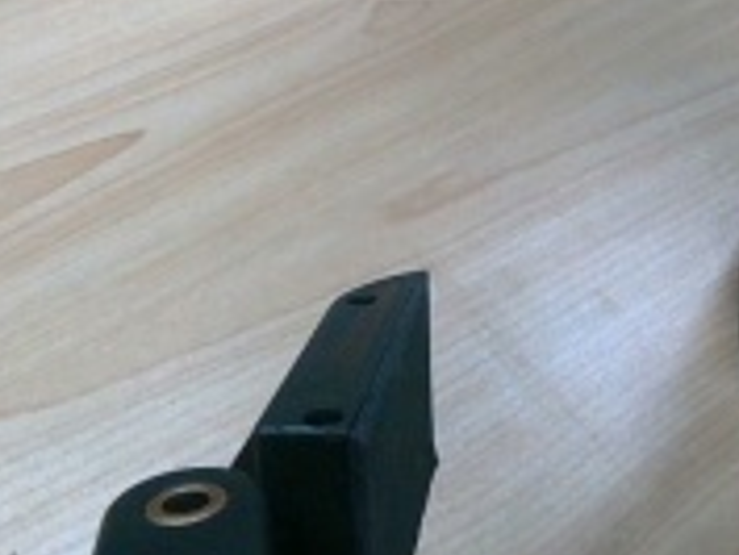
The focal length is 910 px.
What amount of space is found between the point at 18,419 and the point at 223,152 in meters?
0.075

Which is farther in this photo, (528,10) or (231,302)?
(528,10)

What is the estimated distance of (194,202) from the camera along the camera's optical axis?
0.702ft

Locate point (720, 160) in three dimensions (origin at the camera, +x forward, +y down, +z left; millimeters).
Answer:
(214, -29, -86)

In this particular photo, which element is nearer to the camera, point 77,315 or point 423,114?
point 77,315

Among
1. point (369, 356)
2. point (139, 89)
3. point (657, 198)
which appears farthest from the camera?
point (139, 89)

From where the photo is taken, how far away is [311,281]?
200mm

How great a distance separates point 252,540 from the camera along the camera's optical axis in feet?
0.224

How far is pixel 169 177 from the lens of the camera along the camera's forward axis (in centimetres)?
21.9

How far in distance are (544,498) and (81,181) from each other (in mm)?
126

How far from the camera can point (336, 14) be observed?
25.0cm

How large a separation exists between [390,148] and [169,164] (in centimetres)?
5.1

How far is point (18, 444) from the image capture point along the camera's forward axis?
18.2 cm

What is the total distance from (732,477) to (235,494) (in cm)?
12.5

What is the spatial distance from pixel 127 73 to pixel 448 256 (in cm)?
9.7

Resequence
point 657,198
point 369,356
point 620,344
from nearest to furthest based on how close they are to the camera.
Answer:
1. point 369,356
2. point 620,344
3. point 657,198

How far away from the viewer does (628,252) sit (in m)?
0.199

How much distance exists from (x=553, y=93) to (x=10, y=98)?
0.131m

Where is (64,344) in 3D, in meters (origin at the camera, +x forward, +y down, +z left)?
(0.195, 0.014, 0.060)

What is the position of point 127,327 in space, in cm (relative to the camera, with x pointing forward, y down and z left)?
(19.6, 1.0, 4.8)

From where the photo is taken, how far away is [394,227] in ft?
0.679

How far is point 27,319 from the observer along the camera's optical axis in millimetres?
199

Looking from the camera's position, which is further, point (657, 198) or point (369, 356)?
point (657, 198)
